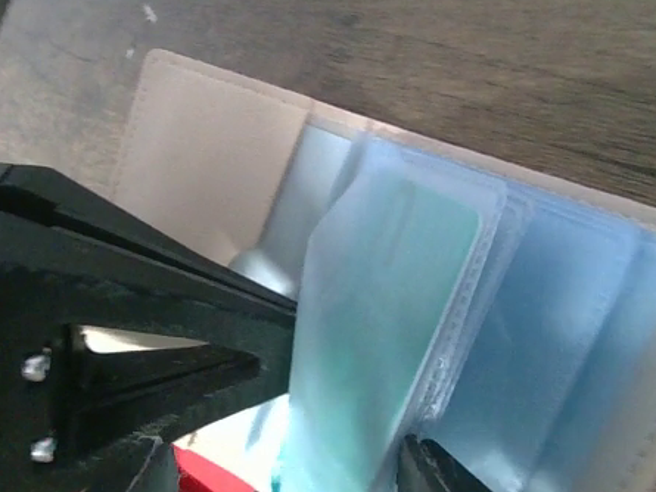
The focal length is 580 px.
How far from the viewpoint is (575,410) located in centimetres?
10.3

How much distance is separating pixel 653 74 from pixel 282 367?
92 mm

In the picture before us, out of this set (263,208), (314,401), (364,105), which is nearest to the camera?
(314,401)

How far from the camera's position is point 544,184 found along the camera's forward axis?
115 millimetres

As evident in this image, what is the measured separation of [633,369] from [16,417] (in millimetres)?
111

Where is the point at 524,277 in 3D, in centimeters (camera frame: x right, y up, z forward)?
(3.6, -0.6, 10.9)

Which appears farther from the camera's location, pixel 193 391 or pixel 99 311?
pixel 193 391

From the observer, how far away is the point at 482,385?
0.365 ft

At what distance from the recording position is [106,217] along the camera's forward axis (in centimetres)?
12.5

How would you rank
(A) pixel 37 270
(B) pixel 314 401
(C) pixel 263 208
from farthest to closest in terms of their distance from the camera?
(C) pixel 263 208 > (B) pixel 314 401 > (A) pixel 37 270

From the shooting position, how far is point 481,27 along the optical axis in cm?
12.9

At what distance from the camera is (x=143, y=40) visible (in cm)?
24.4

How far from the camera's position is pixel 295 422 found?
0.12 m

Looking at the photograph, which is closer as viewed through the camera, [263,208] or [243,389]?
[243,389]

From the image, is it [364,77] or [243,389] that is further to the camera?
[364,77]

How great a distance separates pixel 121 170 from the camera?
0.24 meters

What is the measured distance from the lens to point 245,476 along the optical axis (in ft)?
0.54

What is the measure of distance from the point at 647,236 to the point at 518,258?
0.02 m

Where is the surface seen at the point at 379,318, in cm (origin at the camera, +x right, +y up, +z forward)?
(0.9, -1.4, 10.9)

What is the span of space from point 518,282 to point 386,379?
30 millimetres

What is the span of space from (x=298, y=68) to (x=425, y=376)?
0.345ft

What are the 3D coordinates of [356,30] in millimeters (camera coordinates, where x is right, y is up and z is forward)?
(7, 57, 155)

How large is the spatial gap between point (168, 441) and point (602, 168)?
0.10 m
